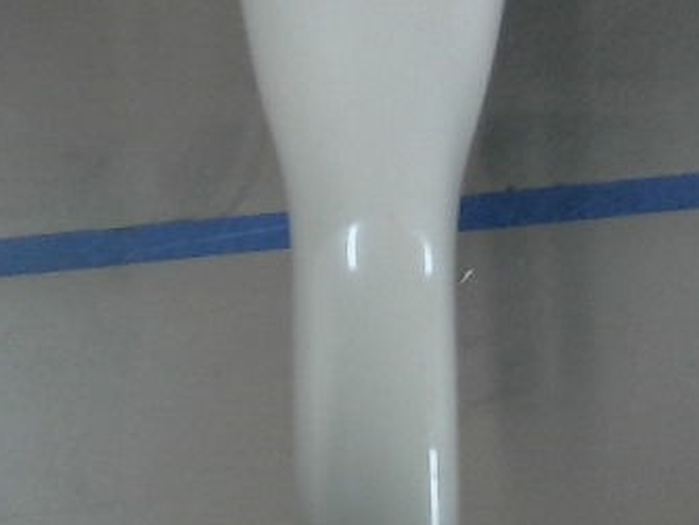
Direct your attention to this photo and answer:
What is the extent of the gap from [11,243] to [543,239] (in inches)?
5.61

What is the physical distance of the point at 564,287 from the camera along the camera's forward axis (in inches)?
10.79

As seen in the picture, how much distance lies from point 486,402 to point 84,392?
0.11 metres

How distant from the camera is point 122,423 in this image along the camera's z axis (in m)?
0.26

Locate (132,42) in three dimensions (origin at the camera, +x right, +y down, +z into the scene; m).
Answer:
(-0.054, -0.055, 0.241)

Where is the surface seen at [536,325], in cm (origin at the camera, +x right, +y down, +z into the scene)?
(5.3, 1.8, 27.5)

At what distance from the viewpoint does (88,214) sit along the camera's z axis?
0.25m

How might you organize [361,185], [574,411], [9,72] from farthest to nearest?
[574,411], [9,72], [361,185]

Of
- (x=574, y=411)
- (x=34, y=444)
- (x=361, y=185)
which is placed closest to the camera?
(x=361, y=185)

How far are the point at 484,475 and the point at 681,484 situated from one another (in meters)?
0.06

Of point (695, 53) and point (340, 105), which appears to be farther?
point (695, 53)

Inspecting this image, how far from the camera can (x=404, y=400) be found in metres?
0.13

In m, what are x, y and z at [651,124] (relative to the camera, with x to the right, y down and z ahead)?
(0.082, -0.037, 0.269)

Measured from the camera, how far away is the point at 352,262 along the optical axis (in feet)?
0.43

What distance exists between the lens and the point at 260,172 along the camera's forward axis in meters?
0.25

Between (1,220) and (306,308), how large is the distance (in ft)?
0.46

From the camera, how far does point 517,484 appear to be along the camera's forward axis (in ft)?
0.93

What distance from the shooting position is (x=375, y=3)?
13.0cm

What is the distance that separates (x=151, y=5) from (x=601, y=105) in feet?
0.40

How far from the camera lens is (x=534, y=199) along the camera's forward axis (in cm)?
26.7

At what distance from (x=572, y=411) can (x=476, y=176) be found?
7.6 cm

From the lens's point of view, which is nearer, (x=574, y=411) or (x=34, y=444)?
(x=34, y=444)
